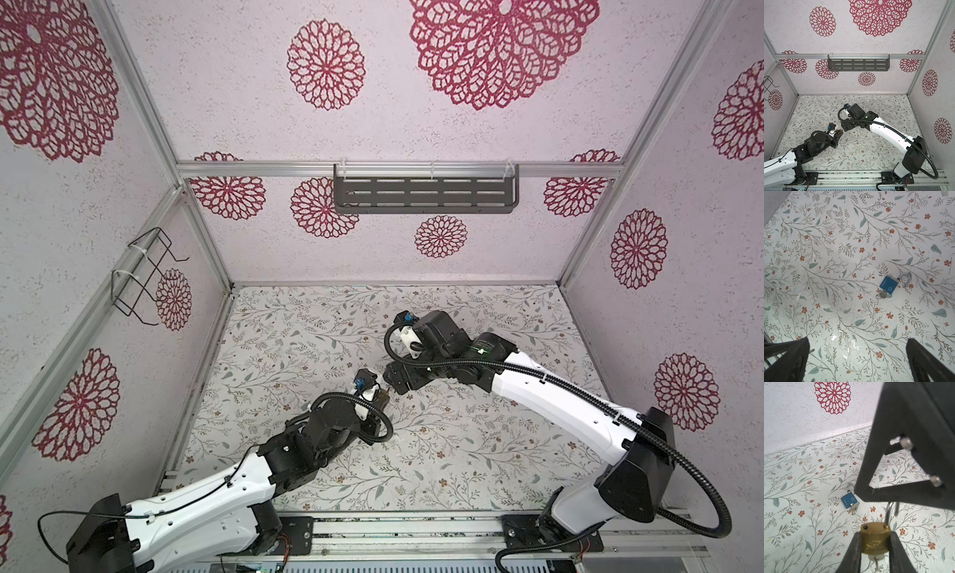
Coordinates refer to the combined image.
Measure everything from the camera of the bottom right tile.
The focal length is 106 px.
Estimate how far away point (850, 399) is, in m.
0.558
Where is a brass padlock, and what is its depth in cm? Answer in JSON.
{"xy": [874, 545], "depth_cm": 7.6}
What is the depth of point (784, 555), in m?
0.234
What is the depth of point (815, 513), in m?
0.299
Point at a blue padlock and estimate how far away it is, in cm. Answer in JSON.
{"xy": [849, 501], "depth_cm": 31.2}
